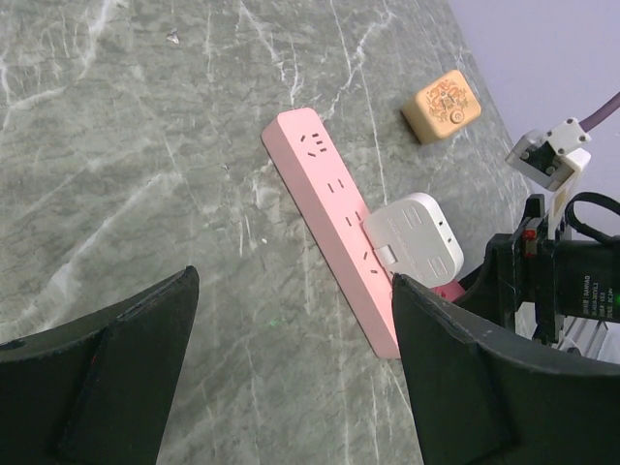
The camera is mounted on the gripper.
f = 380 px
[request] When the power strip at (297,142) and the tan cube at (447,106) are slid together sideways, which edge of the power strip at (297,142) makes contact, left or right?
[A] right
[B] left
[reply] [A] right
[request] To push the power strip at (297,142) away from the white adapter at (410,234), should I put my hand on the left or right side of the power strip at (297,142), as seen from the camera?
[A] left
[B] right
[reply] [B] right
[request] Would cropping away the right half of this picture keep the white adapter at (410,234) in view?
[A] yes
[B] no
[reply] [B] no
[request] If you slide a card upward over the picture from the bottom, which of the white adapter at (410,234) or the power strip at (297,142) disappears sooner?
[A] the white adapter
[B] the power strip
[reply] [A] the white adapter
